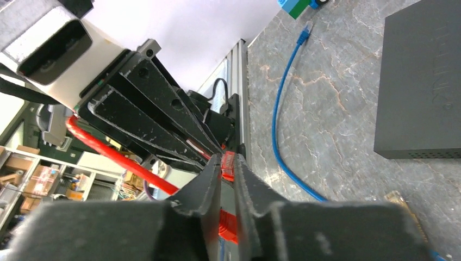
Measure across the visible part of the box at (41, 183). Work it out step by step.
Real span ≈ 27.3 cm
Edge pixels: (31, 177), (50, 188)
Span in pixels = √((50 − 31)² + (188 − 177)²) = 22 px
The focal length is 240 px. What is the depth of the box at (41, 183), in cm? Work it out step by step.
Distance = focal length × real span ÷ span in pixels = 240 × 27.3 ÷ 22 = 297.8 cm
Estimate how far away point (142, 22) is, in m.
0.639
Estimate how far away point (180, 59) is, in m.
0.743
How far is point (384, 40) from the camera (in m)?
0.252
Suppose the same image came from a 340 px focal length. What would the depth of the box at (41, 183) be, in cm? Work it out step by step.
Distance = focal length × real span ÷ span in pixels = 340 × 27.3 ÷ 22 = 421.9 cm
